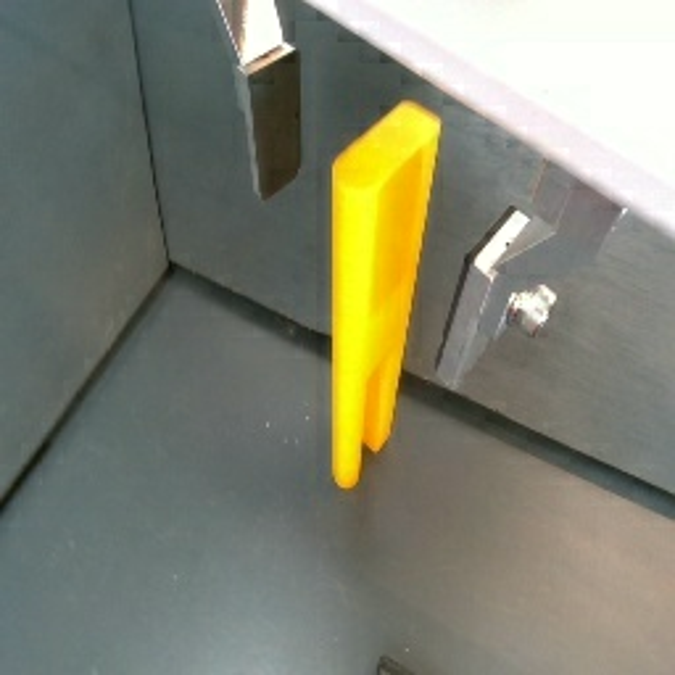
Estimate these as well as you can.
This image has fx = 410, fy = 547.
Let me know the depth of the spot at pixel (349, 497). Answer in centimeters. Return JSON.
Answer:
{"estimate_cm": 22.7}
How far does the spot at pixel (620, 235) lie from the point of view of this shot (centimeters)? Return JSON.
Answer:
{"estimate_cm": 21.4}
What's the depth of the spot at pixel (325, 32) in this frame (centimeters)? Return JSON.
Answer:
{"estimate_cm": 25.7}
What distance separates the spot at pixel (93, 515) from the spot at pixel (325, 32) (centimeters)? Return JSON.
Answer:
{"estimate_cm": 25.2}
